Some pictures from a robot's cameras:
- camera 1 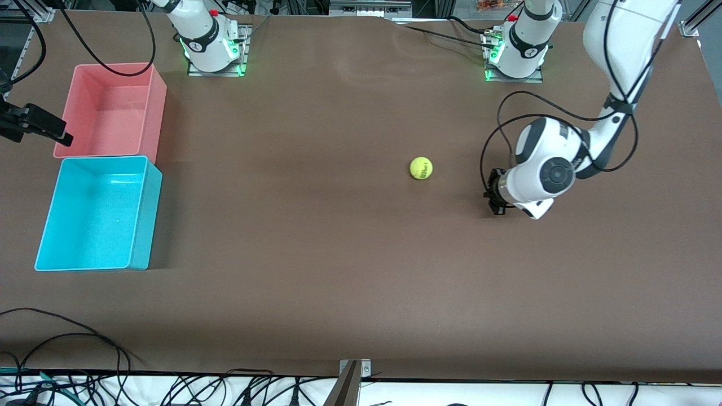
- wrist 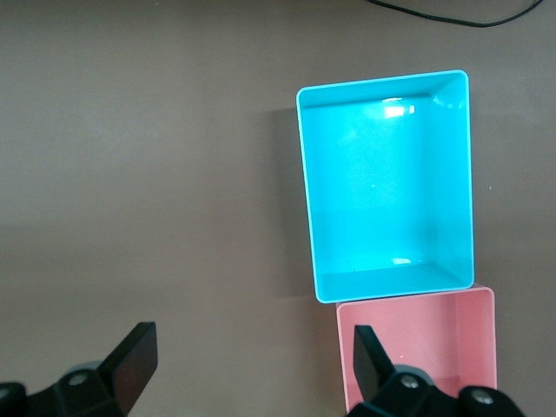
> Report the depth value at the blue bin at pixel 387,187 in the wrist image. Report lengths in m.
around 0.587 meters
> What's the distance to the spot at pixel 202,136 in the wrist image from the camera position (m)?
around 0.579 meters
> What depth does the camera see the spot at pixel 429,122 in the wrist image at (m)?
around 0.570 meters
